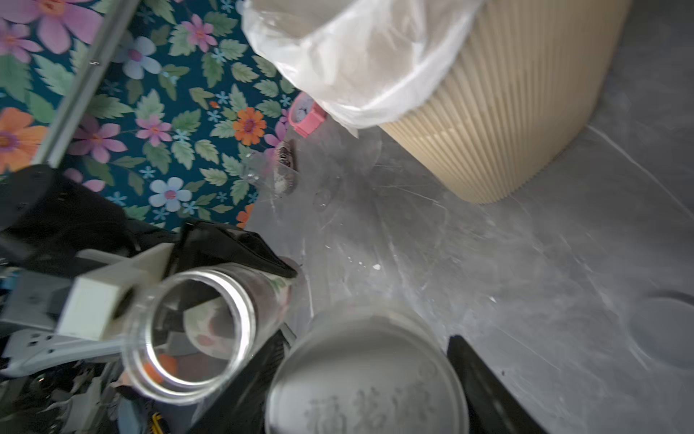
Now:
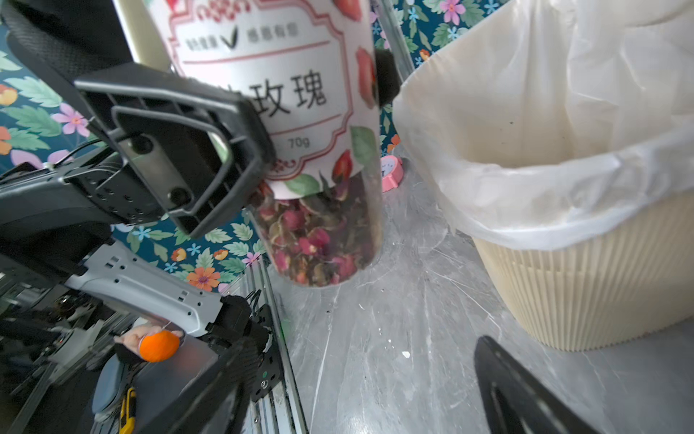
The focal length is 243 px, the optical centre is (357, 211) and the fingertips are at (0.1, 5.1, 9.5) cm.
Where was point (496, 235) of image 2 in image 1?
[371, 113]
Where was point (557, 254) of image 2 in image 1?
[436, 109]
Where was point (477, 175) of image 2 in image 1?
[308, 47]
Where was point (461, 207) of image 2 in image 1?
[321, 95]
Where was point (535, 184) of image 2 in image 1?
[358, 28]
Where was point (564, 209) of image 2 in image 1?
[407, 49]
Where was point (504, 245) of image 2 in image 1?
[384, 121]
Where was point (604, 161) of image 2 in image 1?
out of view
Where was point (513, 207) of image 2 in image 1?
[358, 69]
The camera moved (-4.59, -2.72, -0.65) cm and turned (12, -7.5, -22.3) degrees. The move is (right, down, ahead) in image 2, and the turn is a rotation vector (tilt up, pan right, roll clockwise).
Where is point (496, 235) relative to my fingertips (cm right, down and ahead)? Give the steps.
Match in image 1: (371, 113)
Lens distortion: small
Without the rotation = (371, 113) rotated by (-12, 7.5, 22.3) degrees = (427, 184)
Parallax in x = 427 - 496 = -69 px
Pixels from centre = 427 - 357 = 70 px
Depth = (focal length × move right - pixels from centre × move ahead) / parallax = (243 × (-4.59) - 70 × (-0.65)) / (-69) = (-1115.37 - (-45.5)) / (-69) = -1069.87 / (-69) = 15.5 cm
Right of the camera = (x - centre x) × depth / focal length = (496 - 357) × 15.5 / 243 = 8.9 cm
Down from the camera = (y - centre y) × depth / focal length = (235 - 211) × 15.5 / 243 = 1.5 cm
Offset = (right, down, depth) - fingertips = (8.9, 1.5, 15.5) - (0.1, 5.1, 9.5) = (8.8, -3.6, 6.0) cm
Between the fingers? no
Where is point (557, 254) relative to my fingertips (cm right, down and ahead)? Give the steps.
Match in image 1: (436, 109)
Lens distortion: small
Without the rotation = (436, 109) rotated by (-12, 7.5, 22.3) degrees = (491, 203)
Parallax in x = 491 - 557 = -66 px
Pixels from centre = 491 - 357 = 134 px
Depth = (focal length × move right - pixels from centre × move ahead) / parallax = (243 × (-4.59) - 134 × (-0.65)) / (-66) = (-1115.37 - (-87.1)) / (-66) = -1028.27 / (-66) = 15.6 cm
Right of the camera ≈ 12.8 cm
Down from the camera ≈ 2.6 cm
Offset = (right, down, depth) - fingertips = (12.8, 2.6, 15.6) - (0.1, 5.1, 9.5) = (12.7, -2.5, 6.1) cm
Between the fingers? no
